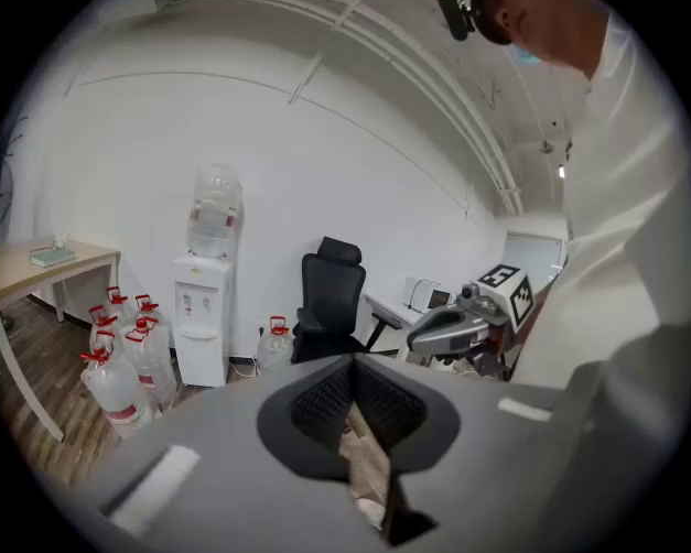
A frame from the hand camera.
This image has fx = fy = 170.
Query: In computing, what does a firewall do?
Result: It monitors network traffic and blocks connections that break its security rules.
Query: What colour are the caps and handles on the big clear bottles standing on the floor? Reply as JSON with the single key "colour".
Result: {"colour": "red"}
Query: So how far is the upturned bottle seen at (x=215, y=210) from the black office chair seen at (x=331, y=300), in centimetres?
Result: Approximately 92.3 cm
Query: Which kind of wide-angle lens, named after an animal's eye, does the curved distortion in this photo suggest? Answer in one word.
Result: Fisheye
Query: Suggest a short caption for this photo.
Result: Gripper's view of an office with a water dispenser
Query: From this vantage point, how far off is pixel (x=497, y=338), in centimetres?
Result: Approximately 17.2 cm
